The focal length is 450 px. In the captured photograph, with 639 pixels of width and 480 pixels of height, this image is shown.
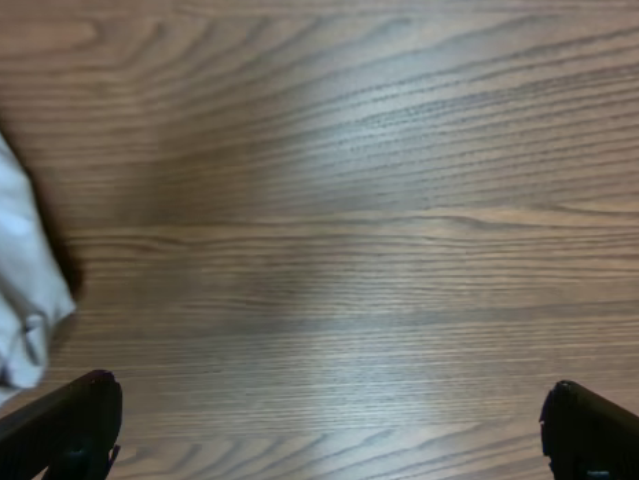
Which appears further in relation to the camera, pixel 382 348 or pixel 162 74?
pixel 382 348

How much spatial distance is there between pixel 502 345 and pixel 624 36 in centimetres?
22.0

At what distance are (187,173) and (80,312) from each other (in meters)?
0.12

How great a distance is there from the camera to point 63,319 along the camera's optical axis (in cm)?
30.1

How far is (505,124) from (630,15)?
0.334ft

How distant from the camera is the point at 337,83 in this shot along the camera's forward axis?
0.28m

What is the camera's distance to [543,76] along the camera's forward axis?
0.911ft

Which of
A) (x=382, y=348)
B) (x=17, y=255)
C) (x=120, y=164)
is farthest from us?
(x=382, y=348)

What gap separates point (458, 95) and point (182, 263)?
208mm

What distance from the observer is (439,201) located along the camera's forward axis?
29.3cm

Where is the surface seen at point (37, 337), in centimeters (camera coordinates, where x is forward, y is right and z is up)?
(25.3, -15.7, -5.5)

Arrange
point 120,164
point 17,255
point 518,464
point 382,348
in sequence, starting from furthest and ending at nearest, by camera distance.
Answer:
point 518,464
point 382,348
point 120,164
point 17,255

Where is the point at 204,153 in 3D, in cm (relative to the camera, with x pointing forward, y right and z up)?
(28.1, -7.2, 5.4)

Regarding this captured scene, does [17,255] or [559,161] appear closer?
[17,255]

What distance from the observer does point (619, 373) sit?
12.85 inches

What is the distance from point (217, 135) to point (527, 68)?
0.20 meters

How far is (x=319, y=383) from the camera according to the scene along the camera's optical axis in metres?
0.32

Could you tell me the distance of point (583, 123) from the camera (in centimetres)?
28.5

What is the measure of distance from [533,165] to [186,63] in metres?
0.23

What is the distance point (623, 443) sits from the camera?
0.07m

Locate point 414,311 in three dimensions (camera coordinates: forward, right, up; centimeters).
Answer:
(30.9, 6.6, -5.0)

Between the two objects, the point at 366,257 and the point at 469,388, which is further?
the point at 469,388

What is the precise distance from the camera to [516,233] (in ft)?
0.98
